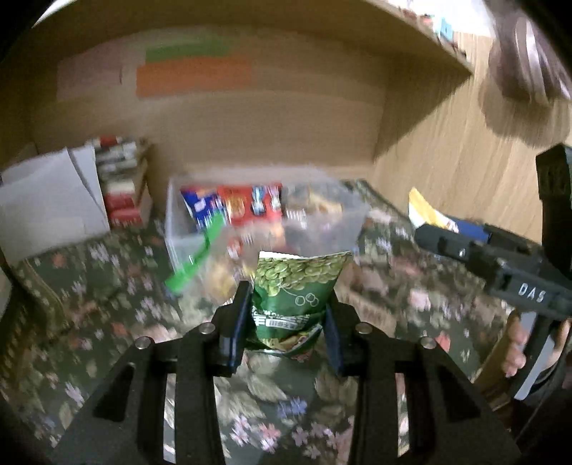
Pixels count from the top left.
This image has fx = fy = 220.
Pixel [262, 371] is at a depth of 16.4 cm.
Looking at pixel [441, 316] and pixel [471, 194], what sits nearer the lens is pixel [441, 316].
The estimated distance from pixel [320, 261] to pixel [279, 274] is 1.8 cm.
The camera depth at pixel [279, 274] is 9.0 cm.
The depth gap between pixel [320, 261] and the farther pixel [154, 162] is 24.1 cm.
distance from pixel [378, 304] to pixel [262, 371] is roughly 15.1 cm
Going straight from pixel [441, 316] to pixel [154, 162] covers 50.5 cm.
